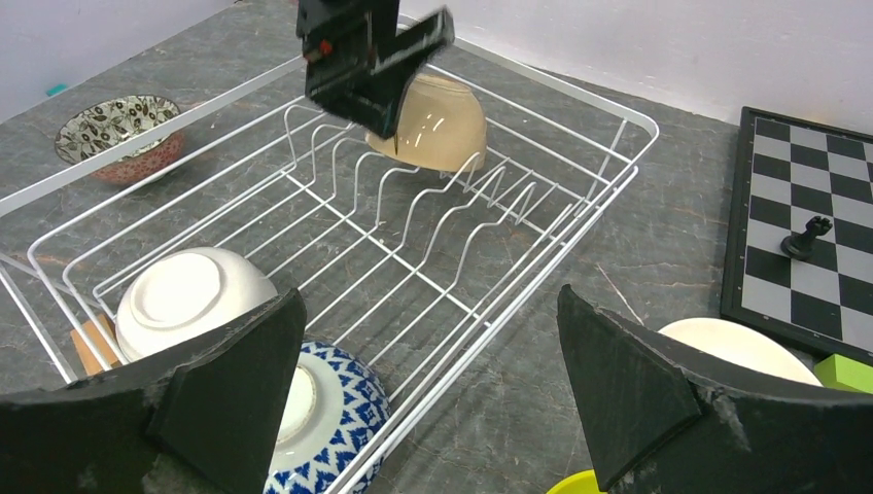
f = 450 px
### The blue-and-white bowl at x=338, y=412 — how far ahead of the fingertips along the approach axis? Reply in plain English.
I'd say 0.6 centimeters.

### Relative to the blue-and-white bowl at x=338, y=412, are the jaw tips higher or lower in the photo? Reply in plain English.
The jaw tips are higher in the photo.

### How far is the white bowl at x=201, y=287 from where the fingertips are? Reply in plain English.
I estimate 21.6 centimeters.

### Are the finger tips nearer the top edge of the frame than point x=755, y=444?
Yes.

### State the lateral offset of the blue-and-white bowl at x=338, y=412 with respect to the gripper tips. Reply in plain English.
Something like 5.3 centimeters left.

